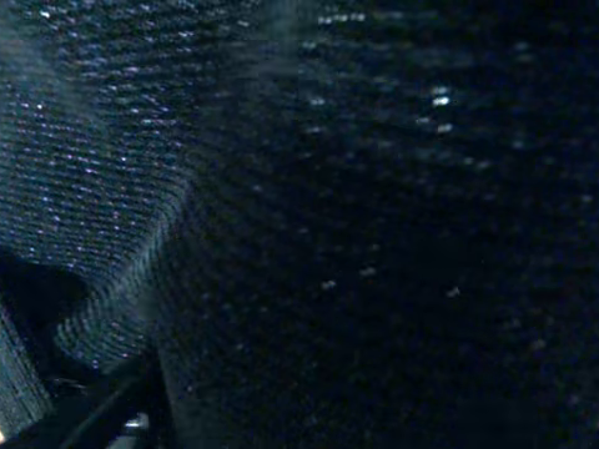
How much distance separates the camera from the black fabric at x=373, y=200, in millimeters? 70
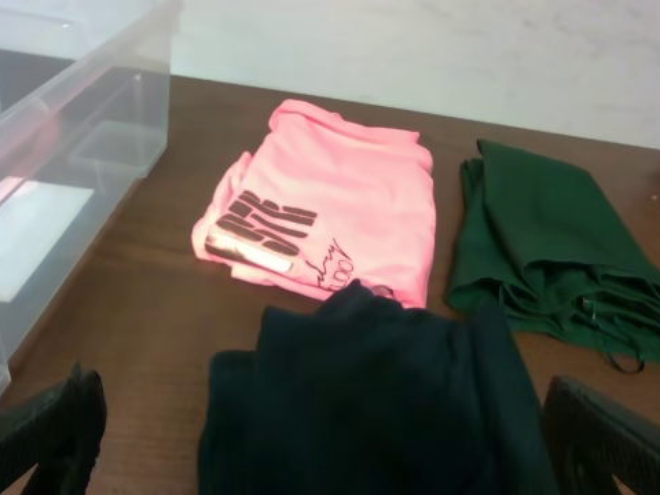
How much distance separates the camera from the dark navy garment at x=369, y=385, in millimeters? 249
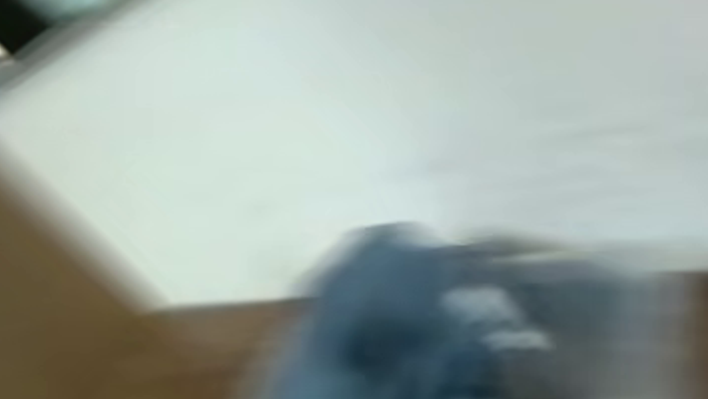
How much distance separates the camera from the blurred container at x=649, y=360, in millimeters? 429
